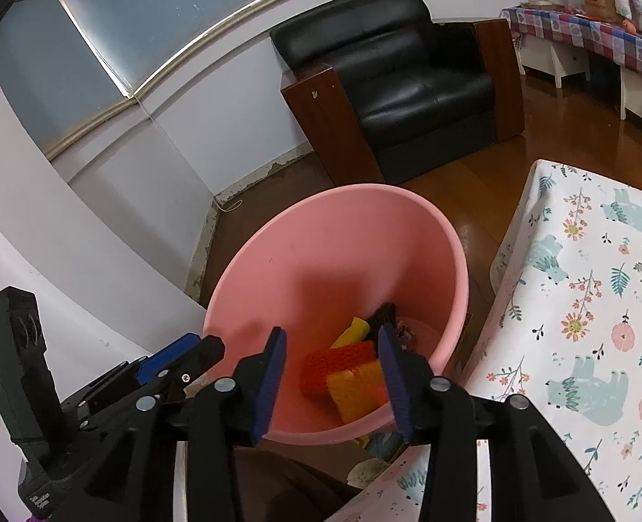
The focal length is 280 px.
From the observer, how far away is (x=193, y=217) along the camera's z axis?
1.479m

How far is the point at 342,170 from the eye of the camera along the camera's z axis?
37.79 inches

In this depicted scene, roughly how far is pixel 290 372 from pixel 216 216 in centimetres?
157.8

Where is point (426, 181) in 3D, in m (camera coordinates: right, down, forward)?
(0.410, -0.311, 0.991)

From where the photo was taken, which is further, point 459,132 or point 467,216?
point 459,132

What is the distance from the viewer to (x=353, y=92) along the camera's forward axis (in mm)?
993

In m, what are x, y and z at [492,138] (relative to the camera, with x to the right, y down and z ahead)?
(0.697, -0.507, 0.890)

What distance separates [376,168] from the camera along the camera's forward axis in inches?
37.98

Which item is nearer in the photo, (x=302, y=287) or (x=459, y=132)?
(x=302, y=287)

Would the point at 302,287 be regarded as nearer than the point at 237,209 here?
Yes

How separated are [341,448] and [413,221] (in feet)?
1.932

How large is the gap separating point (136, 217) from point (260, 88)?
961 mm

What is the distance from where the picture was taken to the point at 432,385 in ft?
0.241

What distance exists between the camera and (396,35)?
3.119 ft

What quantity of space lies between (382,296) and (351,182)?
0.725m

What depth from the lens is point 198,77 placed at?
3.882ft

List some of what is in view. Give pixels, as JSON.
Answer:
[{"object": "table", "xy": [598, 325]}, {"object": "yellow net", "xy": [357, 389]}, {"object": "red net", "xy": [337, 362]}]

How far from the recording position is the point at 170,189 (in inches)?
52.68
